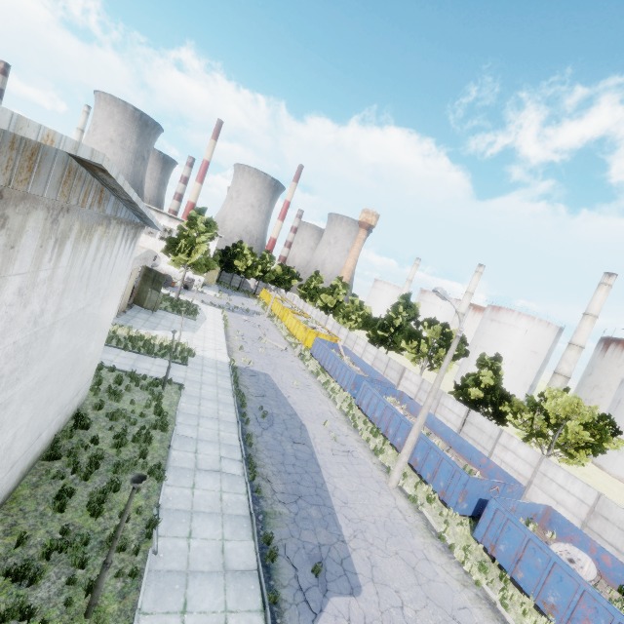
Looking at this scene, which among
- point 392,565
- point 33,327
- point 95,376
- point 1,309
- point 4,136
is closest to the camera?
point 4,136

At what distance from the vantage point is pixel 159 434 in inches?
520

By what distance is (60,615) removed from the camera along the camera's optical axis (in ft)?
21.3

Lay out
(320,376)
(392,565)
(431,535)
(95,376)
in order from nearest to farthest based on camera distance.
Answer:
(392,565)
(431,535)
(95,376)
(320,376)

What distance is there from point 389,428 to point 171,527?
15867mm

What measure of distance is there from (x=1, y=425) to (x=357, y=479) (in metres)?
14.1

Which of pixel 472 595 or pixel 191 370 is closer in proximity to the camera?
pixel 472 595

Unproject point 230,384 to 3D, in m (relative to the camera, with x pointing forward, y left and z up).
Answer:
(20.84, 5.44, -4.85)

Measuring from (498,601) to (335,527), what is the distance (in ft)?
20.7

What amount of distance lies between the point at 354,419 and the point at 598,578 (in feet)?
44.3

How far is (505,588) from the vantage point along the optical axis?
12.1m

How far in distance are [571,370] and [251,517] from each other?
52.9 m

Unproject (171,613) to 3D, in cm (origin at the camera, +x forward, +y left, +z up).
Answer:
(725, 328, -702)

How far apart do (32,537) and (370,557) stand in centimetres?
1018

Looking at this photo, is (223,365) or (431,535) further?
(223,365)

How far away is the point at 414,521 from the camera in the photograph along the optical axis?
14.2 meters

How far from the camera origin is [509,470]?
20.6 metres

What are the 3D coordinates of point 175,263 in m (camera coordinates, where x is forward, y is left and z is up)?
(35.94, 15.78, 5.56)

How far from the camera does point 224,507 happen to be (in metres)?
10.8

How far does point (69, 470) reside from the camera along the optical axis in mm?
9867

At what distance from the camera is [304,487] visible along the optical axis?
44.4 ft

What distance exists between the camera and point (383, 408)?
23.1m
